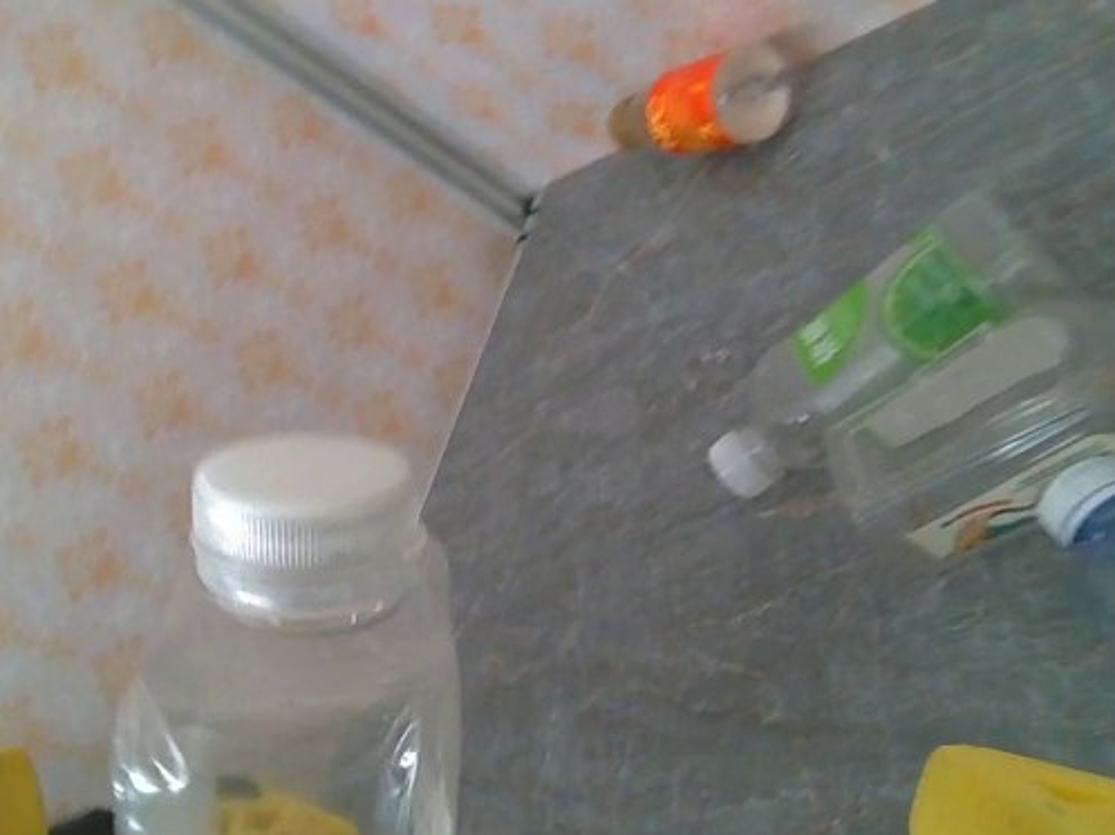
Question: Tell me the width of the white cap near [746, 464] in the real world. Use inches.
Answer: Maybe 1.1 in.

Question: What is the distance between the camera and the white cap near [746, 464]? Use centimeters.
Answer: 40.8 cm, roughly.

